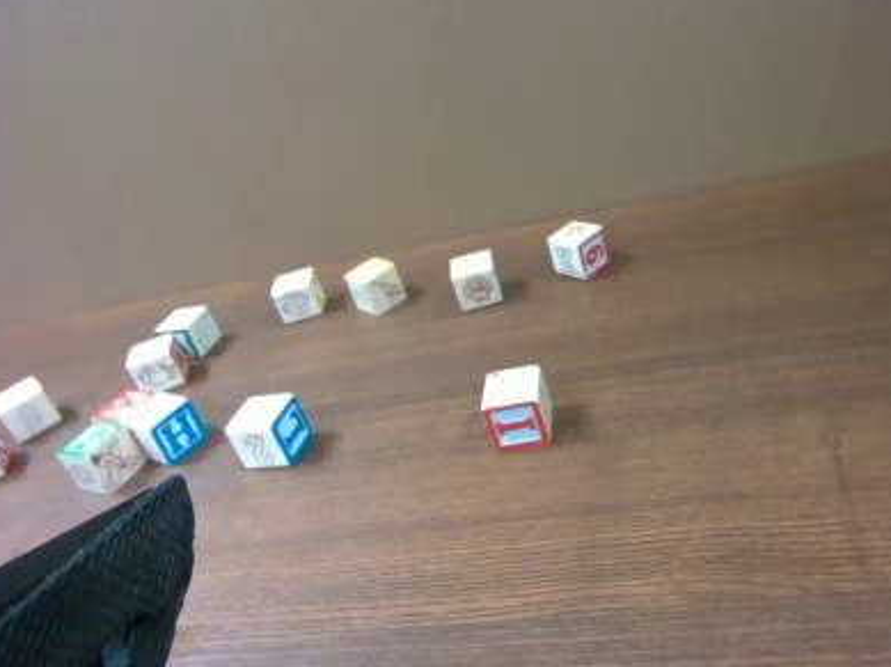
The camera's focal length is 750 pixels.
grip width for the sketch cube at x=104, y=459 = 4 cm
